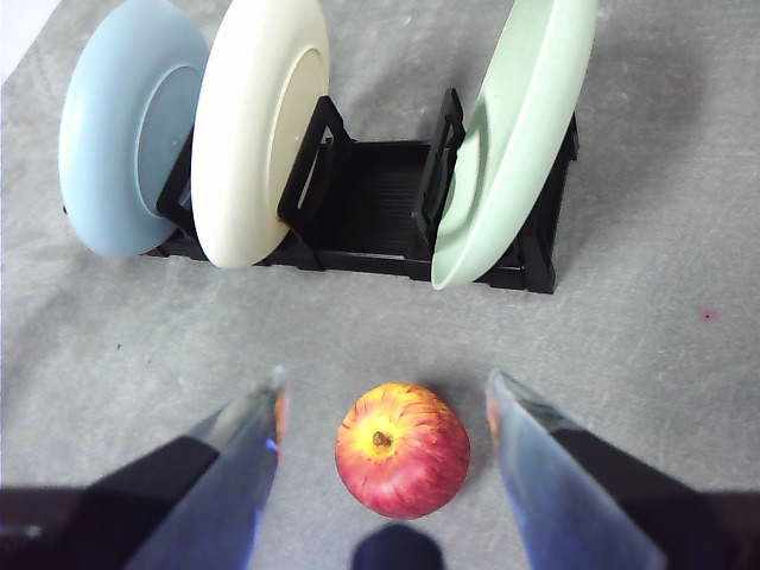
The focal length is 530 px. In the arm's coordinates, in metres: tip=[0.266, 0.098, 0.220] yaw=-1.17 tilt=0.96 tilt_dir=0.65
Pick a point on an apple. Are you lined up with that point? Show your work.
Apple: at (401, 450)
Where the gripper would land if lowered vertically: (509, 514)
Gap right in the picture ≈ -0.043 m
Gap up in the picture ≈ 0.022 m
Picture right, in the arm's axes = (cos(yaw), sin(yaw)) = (cos(-1.17), sin(-1.17)) = (0.390, -0.921)
Picture up, in the arm's axes = (-sin(yaw), cos(yaw)) = (0.921, 0.390)
Move = gap right × picture right + gap up × picture up = -0.043 × (0.390, -0.921) + 0.022 × (0.921, 0.390) = (0.003, 0.048) m
Goal = tip + move = (0.266, 0.098) + (0.003, 0.048) = (0.269, 0.146) m
Length of the move = √(0.003² + 0.048²) = 0.048 m
Lined up (within 0.02 m)? 0.048 ≥ 0.02, so no
